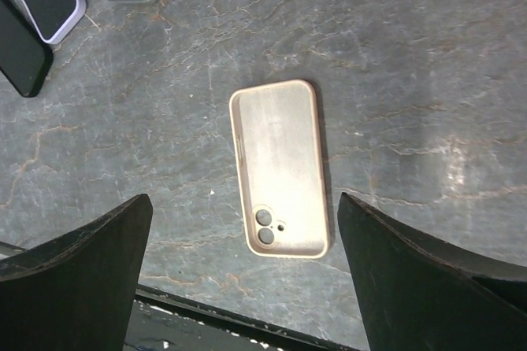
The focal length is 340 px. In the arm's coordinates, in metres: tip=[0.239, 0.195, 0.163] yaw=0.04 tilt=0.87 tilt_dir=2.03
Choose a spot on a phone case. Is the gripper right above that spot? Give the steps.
Phone case: pixel (271, 108)
Spot straight below the gripper: (324, 165)
Offset right in the image ≈ -0.046 m
Offset up in the image ≈ 0.048 m
Image right, in the arm's axes = (cos(yaw), sin(yaw)) = (cos(0.04), sin(0.04)) = (0.999, 0.040)
Image up, in the arm's axes = (-sin(yaw), cos(yaw)) = (-0.040, 0.999)
Move = offset right * image right + offset up * image up = -0.046 * (0.999, 0.040) + 0.048 * (-0.040, 0.999) = (-0.048, 0.046) m
Target = tip + move = (0.239, 0.195) + (-0.048, 0.046) = (0.191, 0.241) m
Distance to move = sqrt((-0.048)^2 + 0.046^2) = 0.066 m
Lined up (within 0.02 m)? 0.066 >= 0.02, so no
